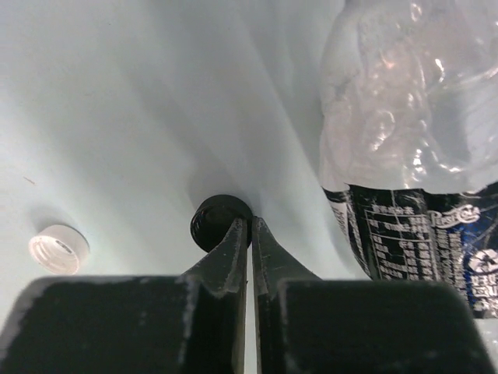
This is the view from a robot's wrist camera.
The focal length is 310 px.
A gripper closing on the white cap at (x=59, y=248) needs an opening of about 0.029 m.
